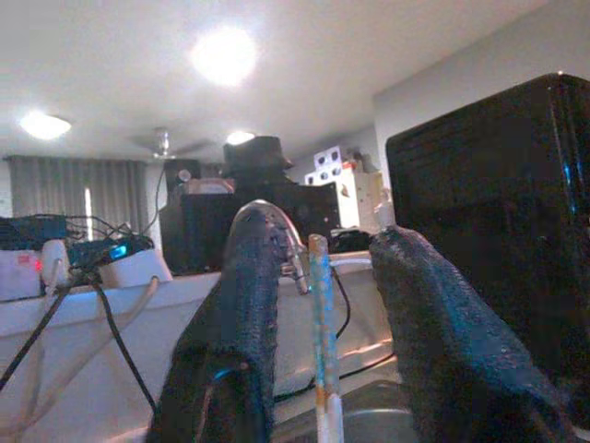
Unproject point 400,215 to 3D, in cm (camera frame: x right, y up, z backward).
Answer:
(18.9, 1.5, -68.9)

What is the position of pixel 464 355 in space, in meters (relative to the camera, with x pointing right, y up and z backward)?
(0.027, -0.021, -0.059)

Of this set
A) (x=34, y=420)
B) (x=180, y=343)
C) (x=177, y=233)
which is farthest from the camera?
(x=177, y=233)

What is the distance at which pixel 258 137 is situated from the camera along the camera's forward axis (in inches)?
33.20

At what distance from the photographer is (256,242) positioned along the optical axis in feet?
0.285

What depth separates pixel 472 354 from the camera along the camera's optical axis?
0.059 m

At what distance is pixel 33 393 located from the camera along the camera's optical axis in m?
0.439

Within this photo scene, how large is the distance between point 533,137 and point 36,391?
698 millimetres

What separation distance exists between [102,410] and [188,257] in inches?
11.52

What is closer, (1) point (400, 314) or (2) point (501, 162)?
(1) point (400, 314)

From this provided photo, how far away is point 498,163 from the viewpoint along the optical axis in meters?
0.529

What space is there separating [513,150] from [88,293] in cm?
59.6

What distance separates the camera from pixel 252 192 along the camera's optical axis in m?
0.799

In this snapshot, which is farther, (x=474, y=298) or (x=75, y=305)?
(x=75, y=305)

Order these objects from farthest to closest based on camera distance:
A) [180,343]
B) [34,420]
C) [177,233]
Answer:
1. [177,233]
2. [34,420]
3. [180,343]

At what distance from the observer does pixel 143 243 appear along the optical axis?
1.683 ft

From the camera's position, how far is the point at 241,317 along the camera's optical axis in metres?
0.065

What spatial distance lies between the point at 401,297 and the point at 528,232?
1.716 ft

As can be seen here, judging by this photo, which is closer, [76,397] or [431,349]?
[431,349]

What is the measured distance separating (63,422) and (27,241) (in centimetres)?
23.4

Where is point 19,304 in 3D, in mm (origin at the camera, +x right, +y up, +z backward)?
(-326, -93, -433)

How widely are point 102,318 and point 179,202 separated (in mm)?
298

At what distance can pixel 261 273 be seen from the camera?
77 mm
